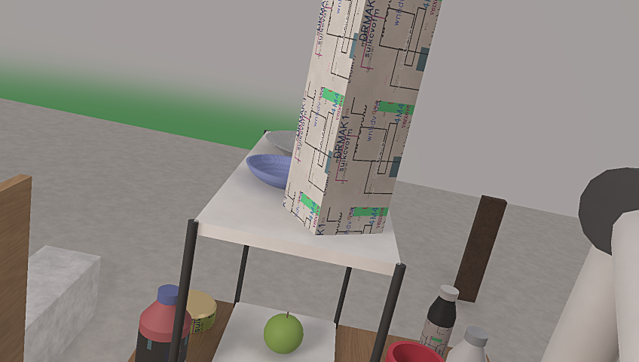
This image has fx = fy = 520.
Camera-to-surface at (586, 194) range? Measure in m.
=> 0.51
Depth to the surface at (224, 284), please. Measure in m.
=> 2.66
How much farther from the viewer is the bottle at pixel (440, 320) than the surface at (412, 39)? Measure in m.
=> 0.39
